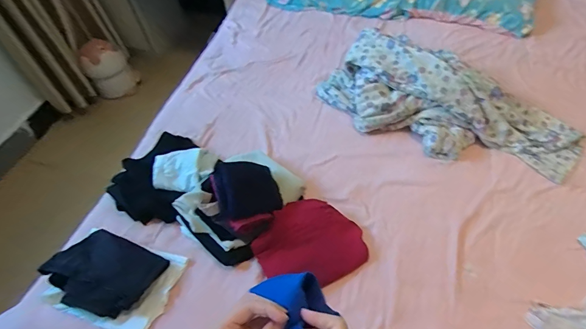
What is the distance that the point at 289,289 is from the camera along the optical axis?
0.373 metres

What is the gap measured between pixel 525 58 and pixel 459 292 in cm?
100.5

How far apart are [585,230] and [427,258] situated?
0.434 metres

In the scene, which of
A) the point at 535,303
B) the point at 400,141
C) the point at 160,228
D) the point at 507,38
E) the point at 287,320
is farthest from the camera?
the point at 507,38

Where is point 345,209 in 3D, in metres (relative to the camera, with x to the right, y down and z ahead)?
(0.156, 0.132, 1.026)

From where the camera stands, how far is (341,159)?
116.1 centimetres

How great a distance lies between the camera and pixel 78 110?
195.4cm

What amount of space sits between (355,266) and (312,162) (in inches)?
15.10

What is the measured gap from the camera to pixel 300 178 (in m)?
1.099

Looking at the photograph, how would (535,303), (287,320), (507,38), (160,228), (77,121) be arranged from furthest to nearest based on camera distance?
1. (77,121)
2. (507,38)
3. (160,228)
4. (535,303)
5. (287,320)

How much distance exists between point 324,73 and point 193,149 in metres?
0.640

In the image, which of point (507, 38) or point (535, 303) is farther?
point (507, 38)

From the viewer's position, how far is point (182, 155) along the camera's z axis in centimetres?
113.0

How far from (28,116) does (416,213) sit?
5.483 feet

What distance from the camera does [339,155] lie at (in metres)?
1.171

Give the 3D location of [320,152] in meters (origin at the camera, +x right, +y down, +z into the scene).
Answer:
(0.093, -0.040, 1.191)

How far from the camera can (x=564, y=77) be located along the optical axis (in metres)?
1.259

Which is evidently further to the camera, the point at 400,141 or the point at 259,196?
the point at 400,141

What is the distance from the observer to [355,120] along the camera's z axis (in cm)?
120.3

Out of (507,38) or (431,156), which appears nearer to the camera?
(431,156)

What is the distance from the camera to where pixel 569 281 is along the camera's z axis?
0.828m

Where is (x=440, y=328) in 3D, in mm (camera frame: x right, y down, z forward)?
(349, 387, 802)

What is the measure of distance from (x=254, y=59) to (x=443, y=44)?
0.789 m
